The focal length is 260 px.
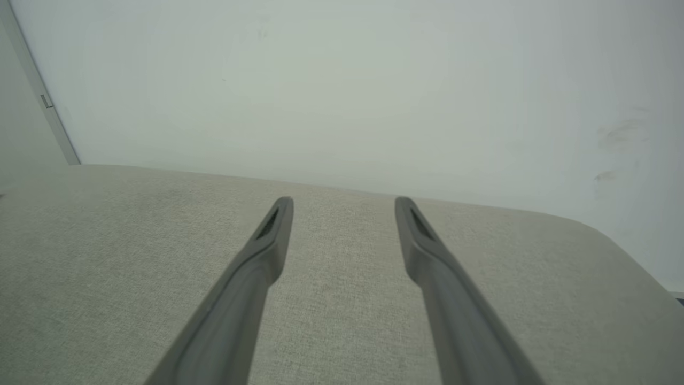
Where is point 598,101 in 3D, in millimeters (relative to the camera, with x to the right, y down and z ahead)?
(494, -171, 480)

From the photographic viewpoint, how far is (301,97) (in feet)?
1.86

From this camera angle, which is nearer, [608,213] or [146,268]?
[146,268]

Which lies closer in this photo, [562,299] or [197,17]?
[562,299]

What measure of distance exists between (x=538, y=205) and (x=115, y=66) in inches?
41.29

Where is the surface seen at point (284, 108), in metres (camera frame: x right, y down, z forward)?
(-0.126, -0.183, 0.584)

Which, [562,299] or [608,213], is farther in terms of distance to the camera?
[608,213]

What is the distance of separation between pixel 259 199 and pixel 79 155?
755mm

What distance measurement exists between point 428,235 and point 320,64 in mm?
525

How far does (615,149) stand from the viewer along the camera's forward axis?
51.2cm

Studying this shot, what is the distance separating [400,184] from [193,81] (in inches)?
21.08

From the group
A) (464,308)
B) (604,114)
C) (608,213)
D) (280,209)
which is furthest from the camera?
(608,213)

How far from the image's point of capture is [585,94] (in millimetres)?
478

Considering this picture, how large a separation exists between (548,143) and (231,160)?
72.2 cm

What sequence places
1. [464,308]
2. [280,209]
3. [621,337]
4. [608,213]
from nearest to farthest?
1. [464,308]
2. [280,209]
3. [621,337]
4. [608,213]

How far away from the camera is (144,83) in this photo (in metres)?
0.62

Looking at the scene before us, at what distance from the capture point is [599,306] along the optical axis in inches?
10.40

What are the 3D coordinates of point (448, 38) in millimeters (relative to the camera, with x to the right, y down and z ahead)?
(198, -279, 474)

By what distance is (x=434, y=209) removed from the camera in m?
0.42

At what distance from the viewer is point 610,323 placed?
0.25 m

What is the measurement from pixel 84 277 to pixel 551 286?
505 millimetres

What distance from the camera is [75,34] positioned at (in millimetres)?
586

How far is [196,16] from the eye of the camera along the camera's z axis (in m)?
0.53
